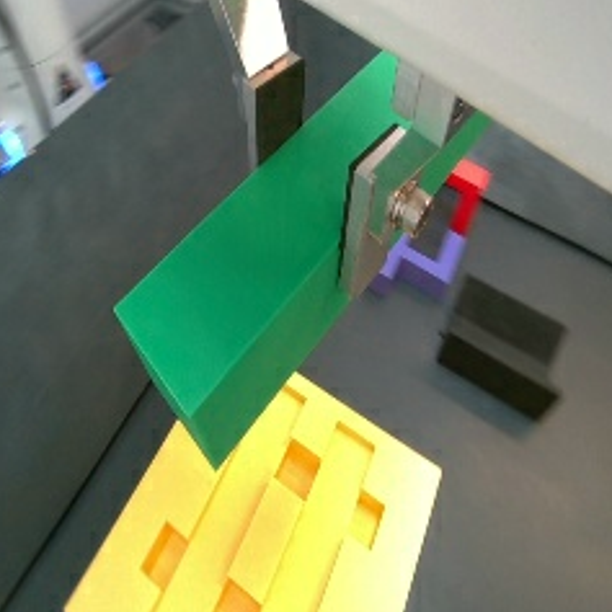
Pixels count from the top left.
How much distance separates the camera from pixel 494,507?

around 407 millimeters

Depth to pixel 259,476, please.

around 365 millimeters

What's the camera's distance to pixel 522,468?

around 427 millimeters

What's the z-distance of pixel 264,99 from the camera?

around 143 millimeters

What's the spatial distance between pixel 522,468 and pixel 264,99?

around 414 millimeters

